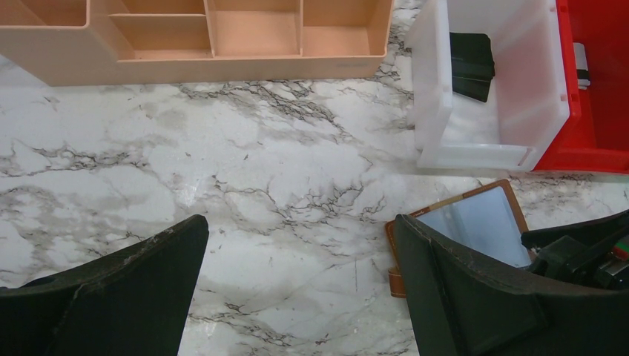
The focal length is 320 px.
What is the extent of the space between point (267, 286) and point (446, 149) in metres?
0.21

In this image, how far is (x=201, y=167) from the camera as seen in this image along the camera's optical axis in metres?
0.31

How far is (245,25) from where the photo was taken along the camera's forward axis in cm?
31.3

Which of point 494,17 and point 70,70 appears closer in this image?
point 70,70

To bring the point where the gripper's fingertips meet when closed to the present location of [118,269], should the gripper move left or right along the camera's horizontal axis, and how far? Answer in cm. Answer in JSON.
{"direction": "left", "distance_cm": 4.4}

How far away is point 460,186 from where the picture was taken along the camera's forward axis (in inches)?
13.40

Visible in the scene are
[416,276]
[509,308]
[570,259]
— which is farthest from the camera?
[570,259]

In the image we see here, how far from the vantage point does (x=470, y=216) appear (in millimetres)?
332

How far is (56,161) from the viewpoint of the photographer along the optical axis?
0.29m

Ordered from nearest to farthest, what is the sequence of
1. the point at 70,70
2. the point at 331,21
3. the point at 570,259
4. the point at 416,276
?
the point at 416,276, the point at 570,259, the point at 70,70, the point at 331,21

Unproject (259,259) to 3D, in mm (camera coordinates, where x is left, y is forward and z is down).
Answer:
(54, 302, 73)

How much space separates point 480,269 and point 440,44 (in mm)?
248

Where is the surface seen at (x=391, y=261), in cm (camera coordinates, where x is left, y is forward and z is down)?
(-7.3, 31.8, 7.9)

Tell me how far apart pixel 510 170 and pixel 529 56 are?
114 millimetres

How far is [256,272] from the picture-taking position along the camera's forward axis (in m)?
0.30

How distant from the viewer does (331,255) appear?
311 mm

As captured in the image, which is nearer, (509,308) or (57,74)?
(509,308)

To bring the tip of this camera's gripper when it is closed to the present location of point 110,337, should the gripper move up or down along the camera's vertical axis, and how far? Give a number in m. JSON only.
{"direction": "down", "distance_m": 0.019}

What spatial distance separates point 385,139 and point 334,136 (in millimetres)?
54

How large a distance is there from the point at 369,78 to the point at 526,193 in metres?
0.21

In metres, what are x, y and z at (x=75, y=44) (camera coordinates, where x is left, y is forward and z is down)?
(0.187, 0.245, -0.106)

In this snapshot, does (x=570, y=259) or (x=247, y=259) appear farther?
(x=247, y=259)

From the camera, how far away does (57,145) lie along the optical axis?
0.30 metres

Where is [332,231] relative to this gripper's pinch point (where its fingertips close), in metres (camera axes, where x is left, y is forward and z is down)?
(-0.022, 0.166, 0.029)

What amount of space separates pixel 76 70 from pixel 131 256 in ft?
0.90

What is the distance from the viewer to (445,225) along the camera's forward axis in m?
0.33

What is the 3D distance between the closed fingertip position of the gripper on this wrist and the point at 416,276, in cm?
5.6
